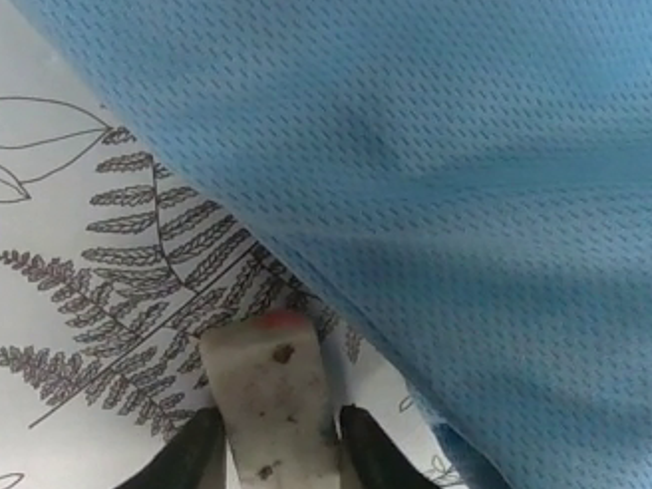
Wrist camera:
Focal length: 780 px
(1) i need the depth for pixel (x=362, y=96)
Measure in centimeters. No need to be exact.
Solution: roughly 11 cm
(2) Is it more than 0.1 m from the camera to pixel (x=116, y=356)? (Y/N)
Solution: Y
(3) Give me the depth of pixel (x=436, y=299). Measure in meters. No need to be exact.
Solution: roughly 0.12 m
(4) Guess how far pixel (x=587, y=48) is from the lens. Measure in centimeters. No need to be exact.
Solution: roughly 11 cm
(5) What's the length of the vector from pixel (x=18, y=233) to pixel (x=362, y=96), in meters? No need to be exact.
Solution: roughly 0.06 m
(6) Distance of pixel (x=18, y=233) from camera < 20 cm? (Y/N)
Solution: Y
